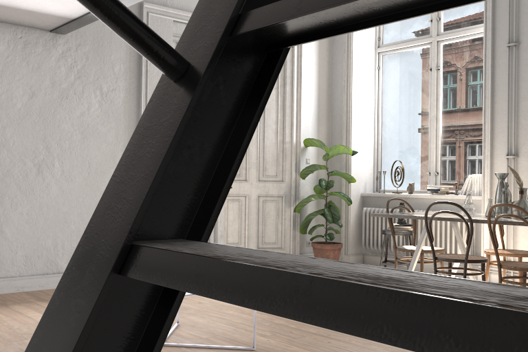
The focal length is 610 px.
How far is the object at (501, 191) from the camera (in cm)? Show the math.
Opposite edges: (501, 172), (501, 213)
True size ≈ 36.1 cm
Size in pixels = 213 - 172 = 41 px
Distance from the camera = focal length · true size / size in pixels = 610 · 36.1 / 41 = 537.1 cm
